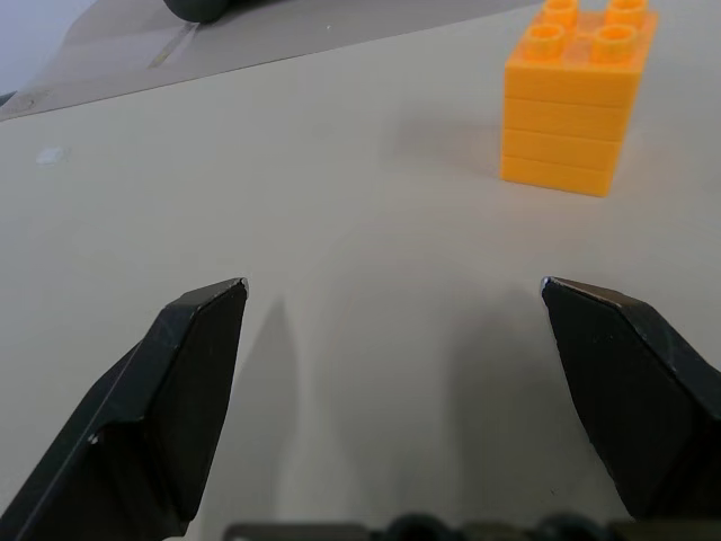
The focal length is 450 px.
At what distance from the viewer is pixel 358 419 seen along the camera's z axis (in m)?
0.101

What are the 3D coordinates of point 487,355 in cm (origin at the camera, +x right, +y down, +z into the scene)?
(2.9, 2.0, 10.4)

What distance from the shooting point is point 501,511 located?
3.27 inches

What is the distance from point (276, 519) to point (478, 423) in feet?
0.153

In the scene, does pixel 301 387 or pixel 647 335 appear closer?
pixel 647 335

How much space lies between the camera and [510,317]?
0.109m

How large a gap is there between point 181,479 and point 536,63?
0.122m

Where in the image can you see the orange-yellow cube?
[577, 98]

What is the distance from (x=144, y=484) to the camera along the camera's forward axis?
62 mm

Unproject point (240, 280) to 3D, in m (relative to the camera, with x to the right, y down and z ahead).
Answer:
(-0.027, 0.002, 0.100)

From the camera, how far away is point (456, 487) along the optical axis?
0.088 meters

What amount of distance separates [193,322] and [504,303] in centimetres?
7.5

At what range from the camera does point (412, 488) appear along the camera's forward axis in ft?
0.295

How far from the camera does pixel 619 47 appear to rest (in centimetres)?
10.5

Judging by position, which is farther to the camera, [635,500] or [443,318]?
[443,318]

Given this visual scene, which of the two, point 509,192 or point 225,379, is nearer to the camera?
point 225,379

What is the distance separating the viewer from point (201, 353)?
73 mm

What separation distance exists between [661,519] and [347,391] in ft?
0.209
